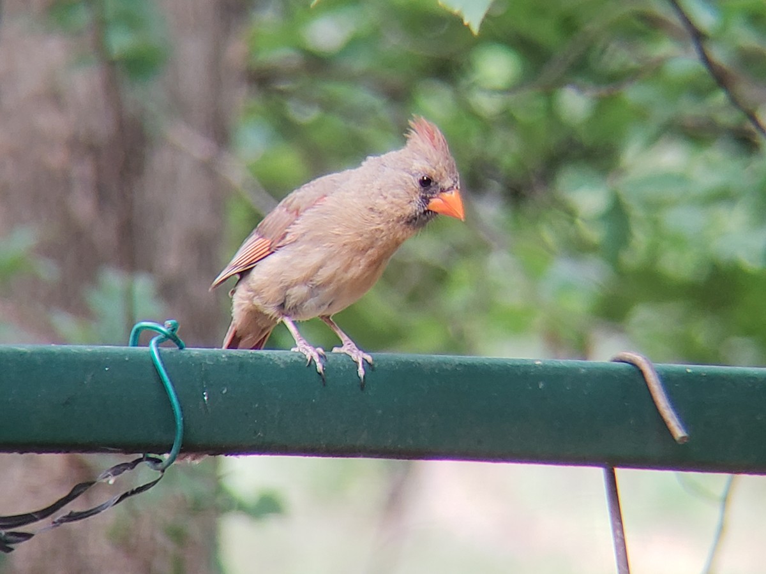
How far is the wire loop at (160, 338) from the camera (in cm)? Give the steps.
Edge pixels: (141, 321), (168, 468)
Actual size ≈ 6.5 cm
Size in pixels = sqrt((168 - 141)^2 + (468 - 321)^2) = 149 px
Focal length ≈ 15120 px
Depth = focal length * actual size / size in pixels = 15120 * 6.5 / 149 = 659.6 cm
